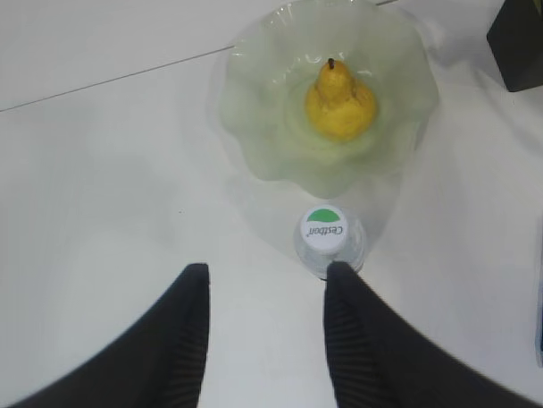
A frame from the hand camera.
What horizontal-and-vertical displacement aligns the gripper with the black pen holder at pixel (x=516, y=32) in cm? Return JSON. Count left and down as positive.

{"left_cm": -24.0, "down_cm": -5.1}

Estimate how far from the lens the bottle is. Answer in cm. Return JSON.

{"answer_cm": 28.7}

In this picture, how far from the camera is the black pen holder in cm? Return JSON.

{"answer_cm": 41.9}

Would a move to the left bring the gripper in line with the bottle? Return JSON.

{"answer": false}

